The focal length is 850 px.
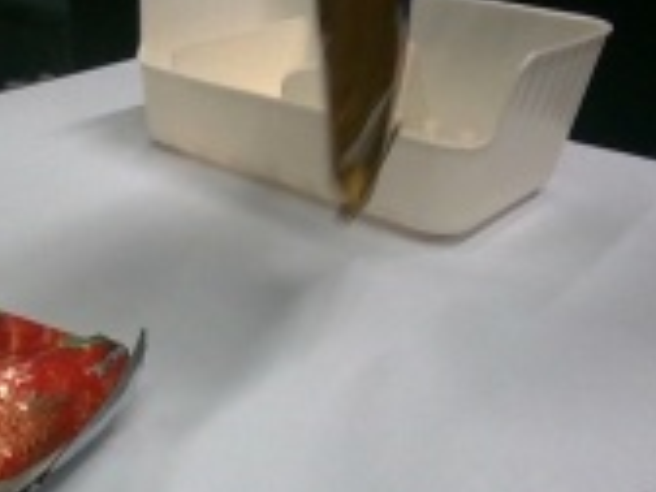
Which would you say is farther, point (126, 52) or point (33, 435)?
point (126, 52)

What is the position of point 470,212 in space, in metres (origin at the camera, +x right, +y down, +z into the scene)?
(0.067, -0.015, 0.431)

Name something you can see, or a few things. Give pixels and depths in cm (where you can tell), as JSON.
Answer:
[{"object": "bin", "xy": [458, 123], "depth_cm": 53.7}, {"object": "packet", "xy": [361, 13]}]

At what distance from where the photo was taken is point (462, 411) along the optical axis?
0.307 m

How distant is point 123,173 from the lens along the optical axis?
1.551ft

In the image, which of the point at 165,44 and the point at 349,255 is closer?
the point at 349,255

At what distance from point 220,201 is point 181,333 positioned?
135 millimetres

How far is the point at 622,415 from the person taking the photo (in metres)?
0.319

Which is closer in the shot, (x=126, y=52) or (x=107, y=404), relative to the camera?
(x=107, y=404)

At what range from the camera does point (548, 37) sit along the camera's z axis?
496mm

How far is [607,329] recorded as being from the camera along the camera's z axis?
37.5 centimetres

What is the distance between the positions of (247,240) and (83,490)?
18.9 cm

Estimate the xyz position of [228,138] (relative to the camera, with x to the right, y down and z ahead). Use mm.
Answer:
(-57, -59, 476)

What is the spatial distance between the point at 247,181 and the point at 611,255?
192 millimetres

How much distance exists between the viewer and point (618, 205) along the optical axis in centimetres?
50.6

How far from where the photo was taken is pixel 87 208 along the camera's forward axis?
0.428 metres

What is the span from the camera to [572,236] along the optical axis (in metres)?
0.462

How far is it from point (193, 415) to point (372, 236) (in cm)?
17.7
